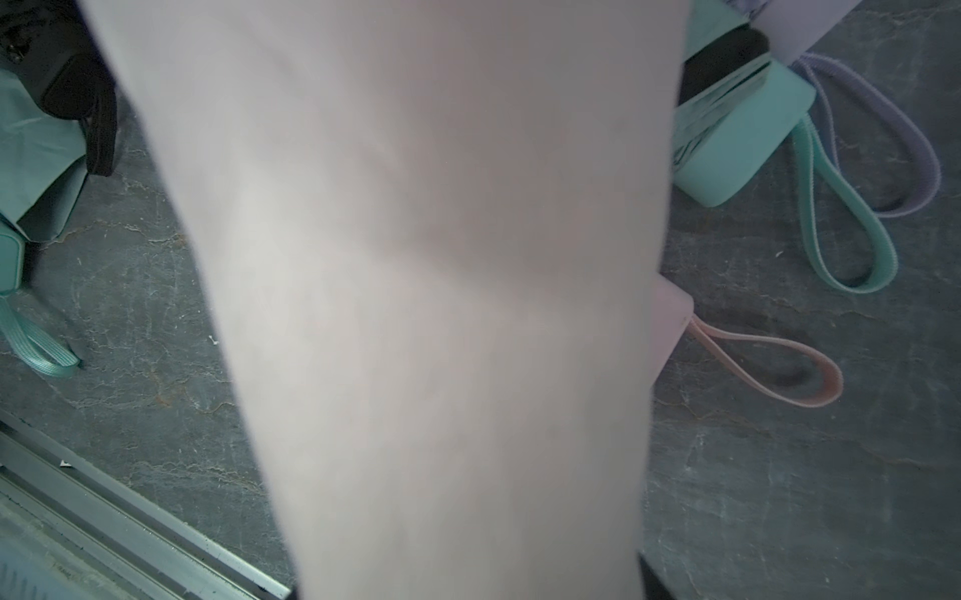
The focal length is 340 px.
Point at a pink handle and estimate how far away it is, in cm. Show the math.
Pixel: (832, 386)
Opposite edges: (755, 388), (771, 337)
Size in pixels = √((771 − 755)² + (388 − 337)²) = 53 px
Actual size ≈ 2.4 cm
Distance = focal length × actual size ÷ size in pixels = 340 × 2.4 ÷ 53 = 15.4 cm
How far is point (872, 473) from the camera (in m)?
0.148
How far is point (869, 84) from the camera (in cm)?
14.7
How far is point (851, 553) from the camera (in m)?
0.149
